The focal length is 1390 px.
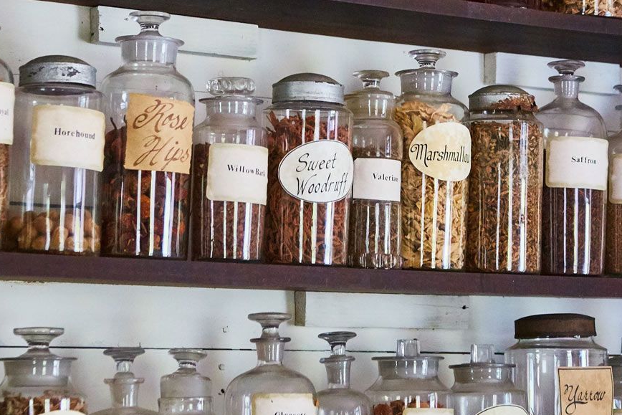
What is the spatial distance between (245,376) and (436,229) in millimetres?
288

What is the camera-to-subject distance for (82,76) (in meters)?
1.50

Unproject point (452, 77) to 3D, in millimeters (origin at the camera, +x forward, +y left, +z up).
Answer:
(1760, -180, 165)

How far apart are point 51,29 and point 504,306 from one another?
2.37 ft

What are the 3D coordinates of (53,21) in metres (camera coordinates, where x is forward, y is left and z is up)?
(1.70, 0.31, 0.23)

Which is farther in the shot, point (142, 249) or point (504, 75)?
point (504, 75)

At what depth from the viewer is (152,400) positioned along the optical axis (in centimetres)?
172

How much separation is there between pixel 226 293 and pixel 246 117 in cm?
26

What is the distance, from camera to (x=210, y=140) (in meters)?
1.61

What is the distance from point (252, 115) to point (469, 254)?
33 centimetres

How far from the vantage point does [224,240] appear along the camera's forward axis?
156 centimetres

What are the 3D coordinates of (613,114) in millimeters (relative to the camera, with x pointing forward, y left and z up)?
(2027, -447, 137)

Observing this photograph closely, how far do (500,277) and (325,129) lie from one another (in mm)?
282

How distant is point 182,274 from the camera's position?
1506 mm

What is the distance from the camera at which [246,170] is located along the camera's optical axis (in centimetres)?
156

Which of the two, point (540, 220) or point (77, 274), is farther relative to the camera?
point (540, 220)

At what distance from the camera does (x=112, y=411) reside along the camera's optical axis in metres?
1.54

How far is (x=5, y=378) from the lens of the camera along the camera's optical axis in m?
1.53

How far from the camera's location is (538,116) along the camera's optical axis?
179 centimetres

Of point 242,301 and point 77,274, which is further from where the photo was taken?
point 242,301

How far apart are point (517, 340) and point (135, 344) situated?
1.61 feet
